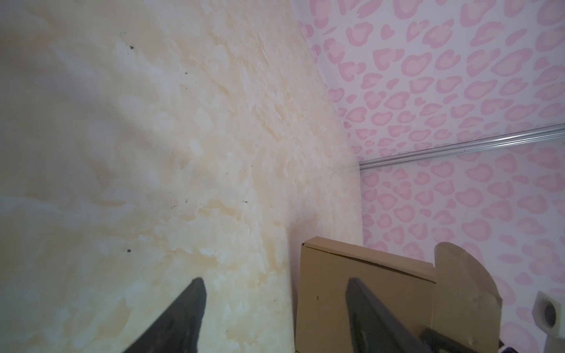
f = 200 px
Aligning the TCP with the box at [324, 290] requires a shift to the right.
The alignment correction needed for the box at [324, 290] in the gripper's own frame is 2.6 in to the right and 6.0 in down.
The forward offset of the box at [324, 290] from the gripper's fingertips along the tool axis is 4.2 in.
